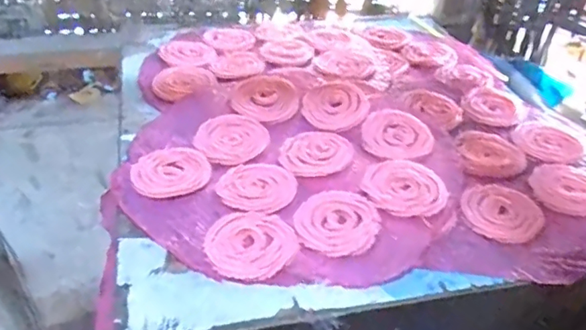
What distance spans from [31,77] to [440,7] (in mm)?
839

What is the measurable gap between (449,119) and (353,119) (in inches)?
4.82

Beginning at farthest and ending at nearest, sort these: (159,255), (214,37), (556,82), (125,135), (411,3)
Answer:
(411,3)
(556,82)
(214,37)
(125,135)
(159,255)

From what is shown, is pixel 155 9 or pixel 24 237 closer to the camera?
pixel 155 9

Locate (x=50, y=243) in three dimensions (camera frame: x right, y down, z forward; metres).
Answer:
(-0.544, 0.175, 1.199)

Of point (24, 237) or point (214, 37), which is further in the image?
point (24, 237)

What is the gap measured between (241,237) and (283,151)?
0.444 feet

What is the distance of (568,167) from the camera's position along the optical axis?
579 mm

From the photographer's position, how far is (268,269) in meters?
0.452

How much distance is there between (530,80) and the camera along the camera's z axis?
3.338 feet

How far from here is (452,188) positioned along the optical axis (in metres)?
0.537

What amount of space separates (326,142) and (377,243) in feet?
0.517

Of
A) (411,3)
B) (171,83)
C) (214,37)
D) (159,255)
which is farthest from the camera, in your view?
(411,3)

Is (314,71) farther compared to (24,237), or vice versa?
(24,237)

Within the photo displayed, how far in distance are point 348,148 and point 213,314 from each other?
254mm

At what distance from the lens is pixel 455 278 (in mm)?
462

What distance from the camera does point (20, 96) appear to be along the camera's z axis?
40.83 inches

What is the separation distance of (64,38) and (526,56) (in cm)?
89.4

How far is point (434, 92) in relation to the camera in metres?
0.694

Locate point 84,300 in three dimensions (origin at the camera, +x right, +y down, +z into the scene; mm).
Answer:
(-523, 339, 1341)

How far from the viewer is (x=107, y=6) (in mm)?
1053

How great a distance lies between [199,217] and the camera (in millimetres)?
497

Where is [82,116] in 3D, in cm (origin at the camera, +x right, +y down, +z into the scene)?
(-40.3, -9.3, 102.4)
